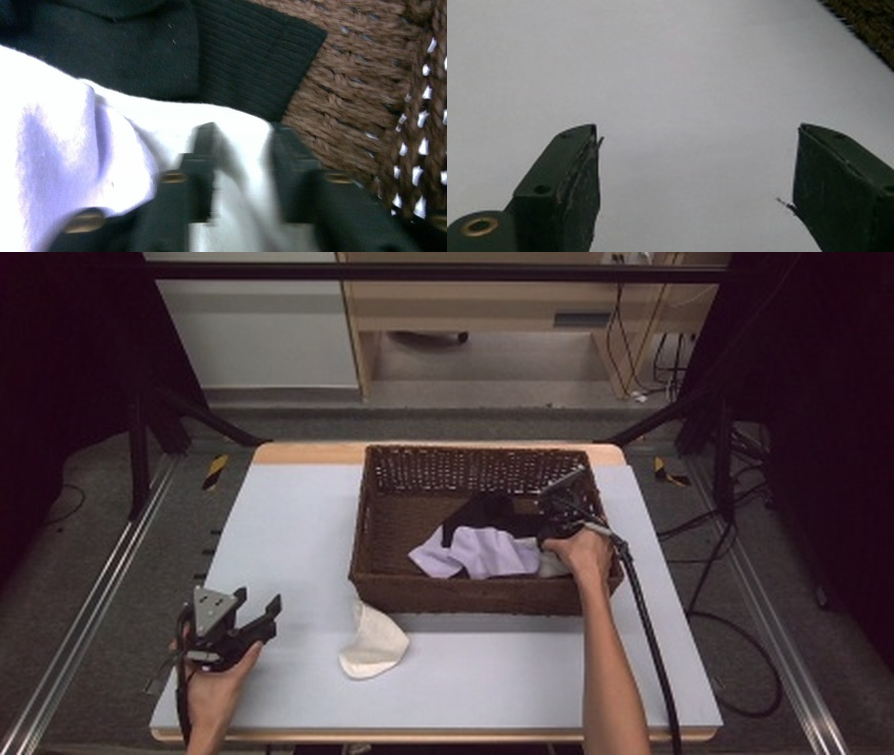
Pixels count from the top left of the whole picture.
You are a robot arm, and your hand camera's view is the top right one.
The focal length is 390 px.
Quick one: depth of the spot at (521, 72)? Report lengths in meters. The spot at (521, 72) sits about 0.227 metres away.
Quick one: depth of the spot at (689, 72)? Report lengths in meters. The spot at (689, 72) sits about 0.226 metres away.
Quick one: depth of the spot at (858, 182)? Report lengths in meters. The spot at (858, 182) sits about 0.079 metres away.
